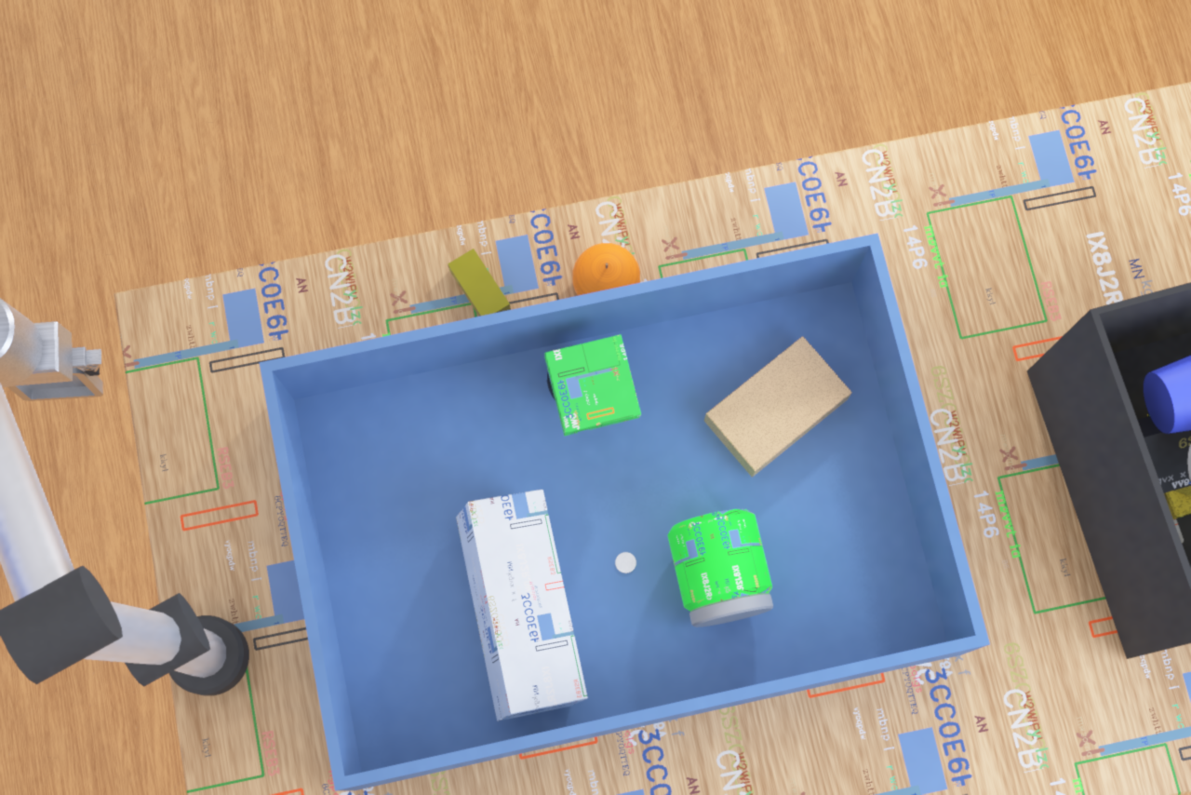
Between point x=568, y=141 and the jar at x=721, y=567, which is at greater depth?
Answer: point x=568, y=141
Depth reading at point x=613, y=676 in centimeters?
Answer: 160
what depth is the coin at x=625, y=562 at
Use centimeters.
Answer: 162
If I'm looking through this camera, how far away is the box at x=777, y=406 in centimeters?
Answer: 163
What depth would a depth sensor at the camera report for the block at x=478, y=284 in centimeters?
Answer: 167
Find the depth of point x=21, y=393. Use centimeters.
Answer: 158
What depth does the camera see point x=836, y=633 at in centimeters?
Answer: 161
